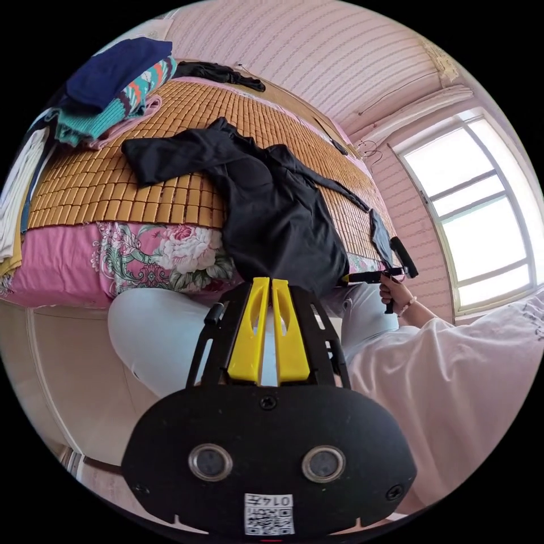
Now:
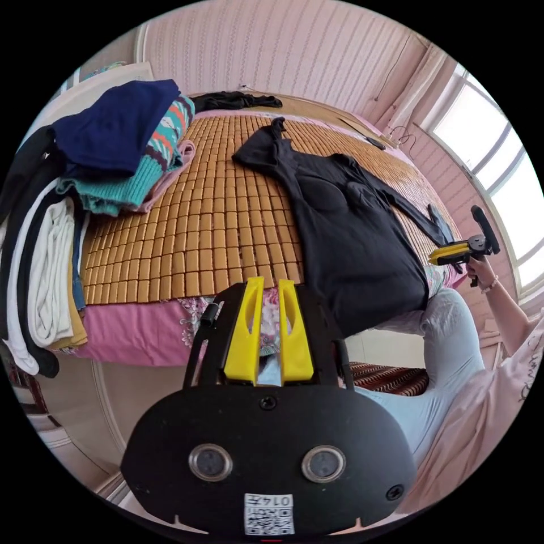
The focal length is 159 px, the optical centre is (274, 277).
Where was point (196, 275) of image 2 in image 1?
[117, 203]
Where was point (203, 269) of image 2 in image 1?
[124, 199]
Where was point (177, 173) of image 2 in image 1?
[137, 122]
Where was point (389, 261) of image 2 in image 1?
[308, 235]
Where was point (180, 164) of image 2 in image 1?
[142, 114]
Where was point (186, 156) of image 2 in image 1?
[151, 109]
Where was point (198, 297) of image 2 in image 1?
[113, 222]
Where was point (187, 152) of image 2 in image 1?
[153, 106]
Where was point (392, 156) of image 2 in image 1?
[351, 162]
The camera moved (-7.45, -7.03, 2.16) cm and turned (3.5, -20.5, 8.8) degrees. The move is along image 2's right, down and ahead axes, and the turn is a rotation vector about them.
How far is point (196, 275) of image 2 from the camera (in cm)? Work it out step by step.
Same point in image 1: (117, 203)
Lens distortion: too large to triangulate
Depth ≈ 23.6 cm
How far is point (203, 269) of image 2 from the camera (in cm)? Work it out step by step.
Same point in image 1: (124, 199)
Lens distortion: too large to triangulate
Depth ≈ 24.1 cm
